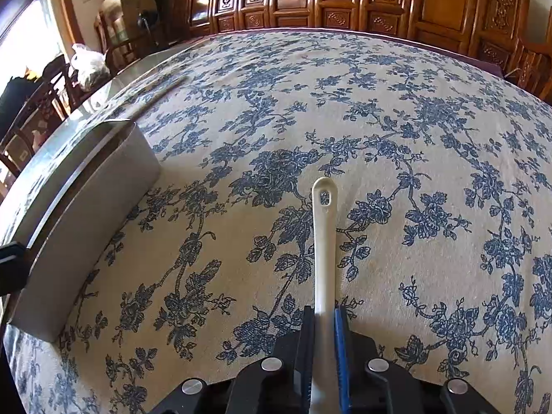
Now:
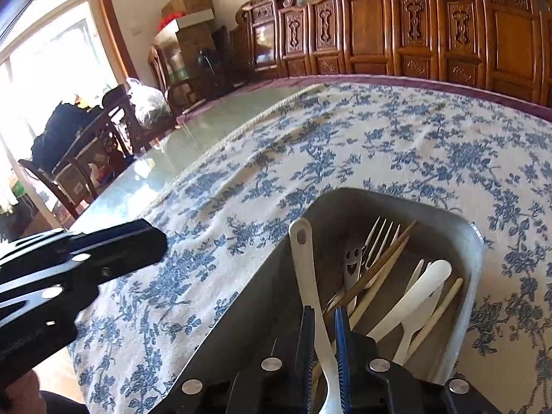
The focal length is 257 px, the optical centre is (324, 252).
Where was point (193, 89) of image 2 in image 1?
[131, 49]
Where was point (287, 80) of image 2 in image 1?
[216, 35]
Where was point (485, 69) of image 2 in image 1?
[408, 19]
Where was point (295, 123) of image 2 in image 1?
[160, 77]
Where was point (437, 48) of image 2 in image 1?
[360, 0]
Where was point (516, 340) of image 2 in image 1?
[172, 220]
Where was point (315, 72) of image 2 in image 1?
[242, 27]
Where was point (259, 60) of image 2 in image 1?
[195, 18]
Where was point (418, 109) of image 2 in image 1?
[262, 48]
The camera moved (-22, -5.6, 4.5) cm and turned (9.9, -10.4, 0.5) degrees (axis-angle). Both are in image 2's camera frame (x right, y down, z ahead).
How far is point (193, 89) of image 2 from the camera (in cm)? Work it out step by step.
Same point in image 1: (131, 49)
Lens distortion: too large to triangulate
Depth by eye ~ 127.2 cm
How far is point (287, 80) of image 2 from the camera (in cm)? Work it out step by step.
Same point in image 1: (216, 35)
Lens distortion: too large to triangulate
Depth by eye ~ 121.0 cm
